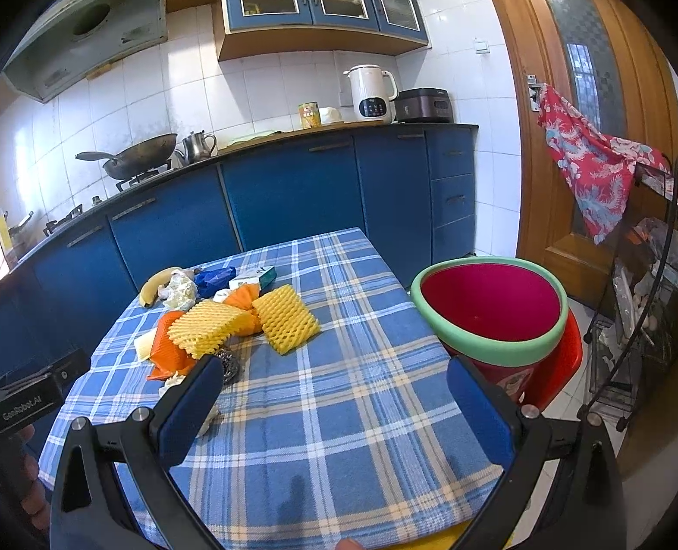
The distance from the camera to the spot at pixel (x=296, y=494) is 14 cm.
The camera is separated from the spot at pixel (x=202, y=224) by 71 cm.
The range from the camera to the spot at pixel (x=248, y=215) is 77 cm.
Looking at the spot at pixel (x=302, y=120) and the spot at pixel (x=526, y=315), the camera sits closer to the spot at pixel (x=526, y=315).
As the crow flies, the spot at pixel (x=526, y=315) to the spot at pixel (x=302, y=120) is 96 cm.
